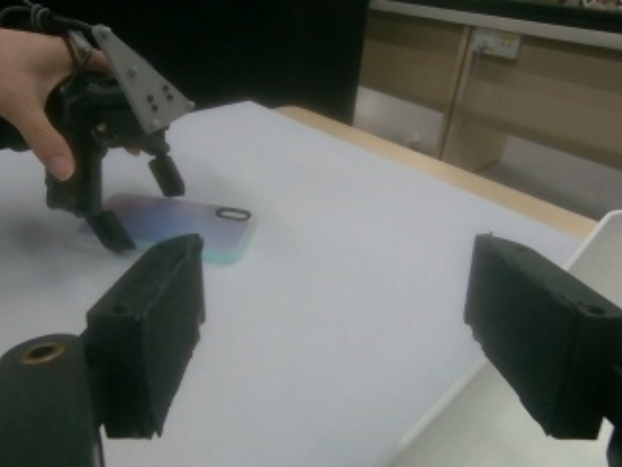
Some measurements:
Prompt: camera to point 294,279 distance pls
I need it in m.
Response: 0.333 m

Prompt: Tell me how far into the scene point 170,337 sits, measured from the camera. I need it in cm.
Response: 7.6 cm

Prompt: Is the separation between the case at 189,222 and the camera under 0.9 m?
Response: Yes

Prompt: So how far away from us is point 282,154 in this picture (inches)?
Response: 21.0 in

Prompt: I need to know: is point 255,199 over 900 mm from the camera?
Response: No

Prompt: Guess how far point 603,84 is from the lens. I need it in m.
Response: 1.411 m

